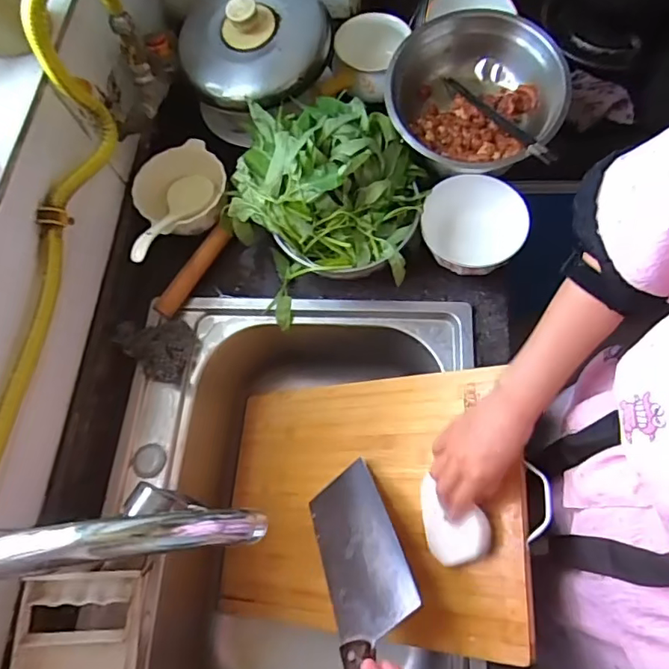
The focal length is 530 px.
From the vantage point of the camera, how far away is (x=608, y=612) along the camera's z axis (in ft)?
1.596

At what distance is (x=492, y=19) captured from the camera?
0.671 m

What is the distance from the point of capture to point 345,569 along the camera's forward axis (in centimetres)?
57.3

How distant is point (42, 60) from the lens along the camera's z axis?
0.535 metres

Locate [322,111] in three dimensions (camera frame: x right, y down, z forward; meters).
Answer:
(-0.014, -0.281, 0.650)

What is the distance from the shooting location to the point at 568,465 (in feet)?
1.742

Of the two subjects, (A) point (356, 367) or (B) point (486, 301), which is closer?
(B) point (486, 301)

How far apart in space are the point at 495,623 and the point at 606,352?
0.955 ft

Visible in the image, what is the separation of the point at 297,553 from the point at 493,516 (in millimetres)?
276

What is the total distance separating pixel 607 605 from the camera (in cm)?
48.4

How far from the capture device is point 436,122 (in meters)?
0.703

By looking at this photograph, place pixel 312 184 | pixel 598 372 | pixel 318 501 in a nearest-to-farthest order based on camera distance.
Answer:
pixel 598 372 → pixel 312 184 → pixel 318 501

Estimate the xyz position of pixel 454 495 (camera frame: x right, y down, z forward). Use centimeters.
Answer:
(12.3, 16.3, 53.8)

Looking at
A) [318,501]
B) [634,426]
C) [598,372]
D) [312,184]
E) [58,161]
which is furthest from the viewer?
[58,161]

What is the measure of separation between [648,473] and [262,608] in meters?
0.542

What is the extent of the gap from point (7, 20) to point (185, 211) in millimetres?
307

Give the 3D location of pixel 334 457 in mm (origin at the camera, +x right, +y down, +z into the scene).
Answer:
(2, 161, 704)

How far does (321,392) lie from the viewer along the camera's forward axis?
756 mm

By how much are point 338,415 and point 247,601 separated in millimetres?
268

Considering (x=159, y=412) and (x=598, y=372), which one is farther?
(x=159, y=412)

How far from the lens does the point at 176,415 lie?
0.689 metres

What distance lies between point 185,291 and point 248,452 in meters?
0.269
